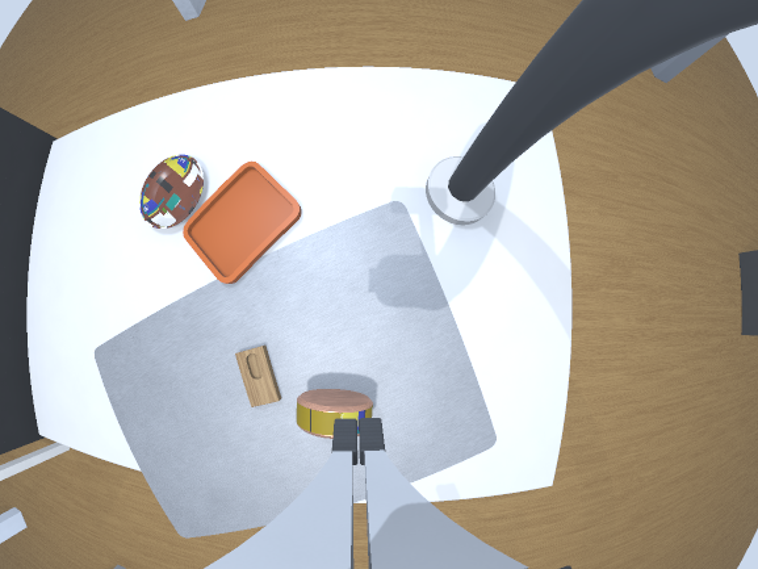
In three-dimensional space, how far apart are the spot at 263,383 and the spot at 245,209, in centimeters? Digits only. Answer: 22.6
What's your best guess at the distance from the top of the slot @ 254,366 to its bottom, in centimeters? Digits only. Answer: 0.8
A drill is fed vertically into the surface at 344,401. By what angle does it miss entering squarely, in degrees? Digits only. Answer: 89
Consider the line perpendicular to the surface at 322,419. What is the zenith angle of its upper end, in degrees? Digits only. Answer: 11
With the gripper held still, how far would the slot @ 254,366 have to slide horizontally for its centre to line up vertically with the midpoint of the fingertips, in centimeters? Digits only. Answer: 13.9
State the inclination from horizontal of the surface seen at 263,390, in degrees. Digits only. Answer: 0
